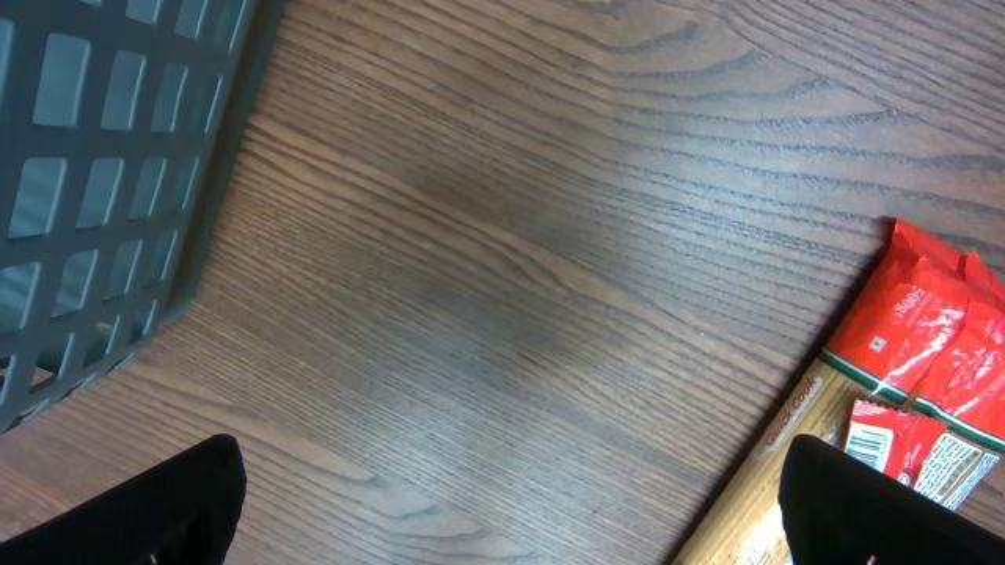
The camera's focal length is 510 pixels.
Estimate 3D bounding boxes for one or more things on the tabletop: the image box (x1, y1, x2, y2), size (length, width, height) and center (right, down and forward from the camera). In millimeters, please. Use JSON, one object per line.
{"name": "red snack package", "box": [828, 220, 970, 392], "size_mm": [65, 33, 32], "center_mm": [177, 9, 224]}

